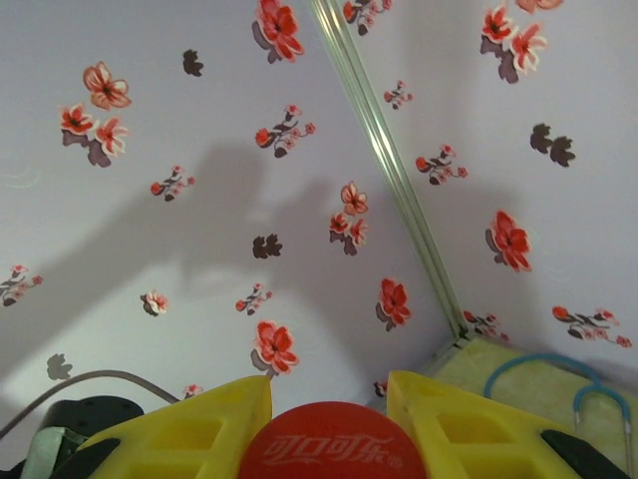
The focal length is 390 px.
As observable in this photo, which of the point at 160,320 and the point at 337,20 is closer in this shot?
the point at 160,320

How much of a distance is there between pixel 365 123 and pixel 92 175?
1.591ft

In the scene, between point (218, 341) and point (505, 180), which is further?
point (218, 341)

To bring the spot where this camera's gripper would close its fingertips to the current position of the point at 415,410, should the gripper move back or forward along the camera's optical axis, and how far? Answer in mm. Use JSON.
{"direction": "back", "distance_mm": 23}

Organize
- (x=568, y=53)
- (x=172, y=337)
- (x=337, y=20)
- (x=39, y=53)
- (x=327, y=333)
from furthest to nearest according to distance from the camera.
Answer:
(x=327, y=333) → (x=337, y=20) → (x=172, y=337) → (x=39, y=53) → (x=568, y=53)

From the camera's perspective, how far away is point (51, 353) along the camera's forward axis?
57.6cm

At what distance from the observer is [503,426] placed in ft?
0.214

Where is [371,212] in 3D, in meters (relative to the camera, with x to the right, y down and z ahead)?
(0.101, -0.057, 0.794)

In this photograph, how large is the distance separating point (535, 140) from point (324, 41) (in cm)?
41.3

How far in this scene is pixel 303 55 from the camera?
701mm

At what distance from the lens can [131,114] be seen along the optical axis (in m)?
0.593

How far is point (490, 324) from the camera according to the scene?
819 millimetres

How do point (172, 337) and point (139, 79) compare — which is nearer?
point (139, 79)

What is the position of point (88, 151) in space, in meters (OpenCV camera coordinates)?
(-0.348, -0.132, 0.572)

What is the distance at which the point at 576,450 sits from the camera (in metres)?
0.060

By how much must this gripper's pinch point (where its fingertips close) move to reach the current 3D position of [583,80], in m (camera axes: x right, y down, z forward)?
(0.299, -0.220, 0.348)

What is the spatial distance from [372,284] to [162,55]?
56.2 cm

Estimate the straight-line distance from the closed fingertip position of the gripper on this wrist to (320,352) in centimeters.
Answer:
70.7

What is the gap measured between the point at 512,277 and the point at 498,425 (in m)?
0.704

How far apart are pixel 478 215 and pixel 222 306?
1.574 ft

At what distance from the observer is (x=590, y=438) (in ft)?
1.808

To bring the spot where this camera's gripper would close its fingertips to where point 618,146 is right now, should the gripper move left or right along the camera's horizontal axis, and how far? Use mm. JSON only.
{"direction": "right", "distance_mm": 344}

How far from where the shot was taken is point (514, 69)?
499 millimetres

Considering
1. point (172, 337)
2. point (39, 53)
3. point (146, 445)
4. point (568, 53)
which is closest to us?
point (146, 445)

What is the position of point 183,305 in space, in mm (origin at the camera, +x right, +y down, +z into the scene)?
(-233, 111, 653)

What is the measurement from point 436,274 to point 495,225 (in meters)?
0.223

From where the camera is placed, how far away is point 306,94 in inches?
28.00
